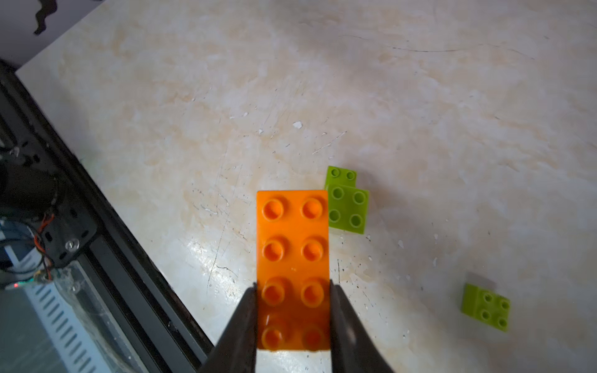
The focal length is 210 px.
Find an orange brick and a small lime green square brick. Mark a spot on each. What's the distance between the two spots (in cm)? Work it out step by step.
Orange brick: pixel (293, 250), depth ≈ 9.1 cm
Small lime green square brick: pixel (486, 306), depth ≈ 21.8 cm
Difference across the image ≈ 22.4 cm
Depth difference = 21.8 - 9.1 = 12.7 cm
Straight-line distance = √(difference across the image² + depth difference²) = √(22.4² + 12.7²) = 25.7 cm
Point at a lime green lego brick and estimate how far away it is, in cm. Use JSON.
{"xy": [347, 198], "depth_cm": 15.8}
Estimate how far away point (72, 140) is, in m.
0.325
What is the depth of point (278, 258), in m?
0.089
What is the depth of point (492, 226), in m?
0.255
